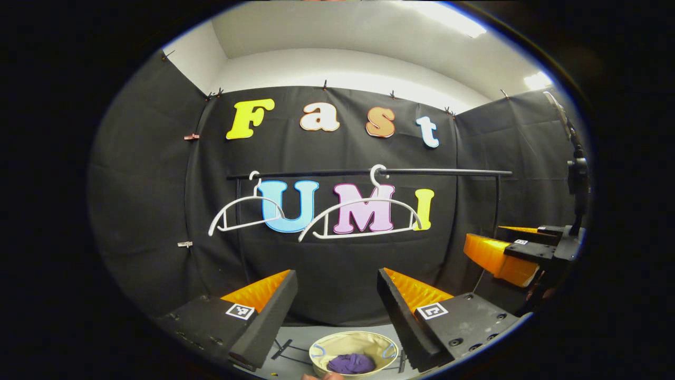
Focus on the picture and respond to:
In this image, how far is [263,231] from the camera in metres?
0.788

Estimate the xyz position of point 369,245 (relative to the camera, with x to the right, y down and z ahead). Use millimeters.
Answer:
(176, 328, 847)

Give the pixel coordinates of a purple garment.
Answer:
(350, 362)

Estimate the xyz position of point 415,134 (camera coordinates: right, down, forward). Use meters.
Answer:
(0.528, -0.435, 0.982)

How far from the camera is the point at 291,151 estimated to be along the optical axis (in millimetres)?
881

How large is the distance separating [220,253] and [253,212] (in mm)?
391

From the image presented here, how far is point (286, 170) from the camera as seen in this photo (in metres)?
0.872

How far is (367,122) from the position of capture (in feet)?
3.120

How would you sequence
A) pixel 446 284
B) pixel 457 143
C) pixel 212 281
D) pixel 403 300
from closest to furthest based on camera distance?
pixel 403 300, pixel 212 281, pixel 446 284, pixel 457 143

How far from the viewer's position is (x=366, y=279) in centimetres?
83.2

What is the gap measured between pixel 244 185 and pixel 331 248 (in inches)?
23.57

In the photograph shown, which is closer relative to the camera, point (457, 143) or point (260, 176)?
point (260, 176)

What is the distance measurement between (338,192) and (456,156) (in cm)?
96.8

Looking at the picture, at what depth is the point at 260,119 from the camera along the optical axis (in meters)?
0.848

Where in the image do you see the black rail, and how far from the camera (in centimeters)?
(432,172), 36.9 centimeters

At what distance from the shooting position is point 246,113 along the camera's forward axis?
830 millimetres

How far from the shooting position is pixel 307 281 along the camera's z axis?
79.4 cm

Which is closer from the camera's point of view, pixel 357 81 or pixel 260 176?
pixel 260 176

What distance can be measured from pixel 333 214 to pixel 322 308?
0.681 metres

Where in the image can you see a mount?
(576, 179)
